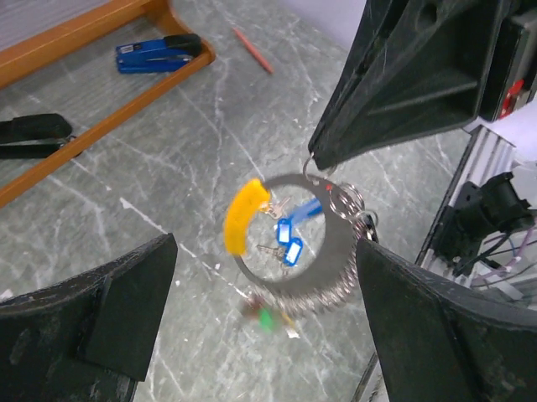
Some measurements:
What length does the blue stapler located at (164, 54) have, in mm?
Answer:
151 mm
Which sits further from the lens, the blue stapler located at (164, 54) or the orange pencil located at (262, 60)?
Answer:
the orange pencil
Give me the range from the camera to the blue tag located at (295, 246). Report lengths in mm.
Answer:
513 mm
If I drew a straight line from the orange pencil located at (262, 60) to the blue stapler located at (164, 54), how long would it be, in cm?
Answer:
19.9 cm
